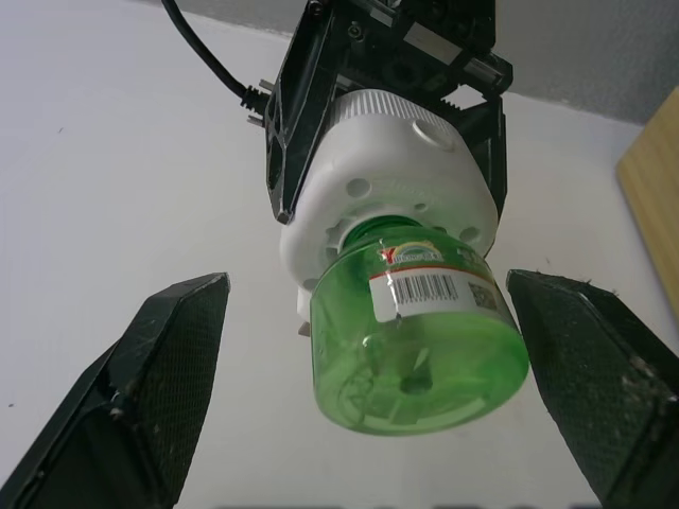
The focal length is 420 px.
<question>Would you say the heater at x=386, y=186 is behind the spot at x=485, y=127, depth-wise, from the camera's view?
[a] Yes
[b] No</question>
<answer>[b]</answer>
